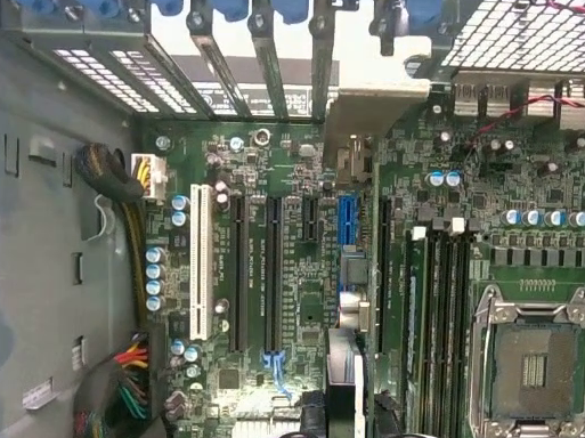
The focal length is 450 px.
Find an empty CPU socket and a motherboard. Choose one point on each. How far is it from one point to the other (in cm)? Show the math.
Empty CPU socket: at (534, 368), depth ≈ 26.9 cm
Motherboard: at (303, 157), depth ≈ 25.8 cm
Offset in the image plane ≈ 18.6 cm
Depth offset = 26.9 − 25.8 = 1.1 cm
Straight-line distance = √(offset in the image plane² + depth offset²) = √(18.6² + 1.1²) = 18.6 cm
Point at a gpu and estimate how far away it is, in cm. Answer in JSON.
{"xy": [346, 422], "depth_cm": 12.9}
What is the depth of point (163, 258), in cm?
25.5
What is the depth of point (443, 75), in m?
0.226
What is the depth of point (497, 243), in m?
0.264
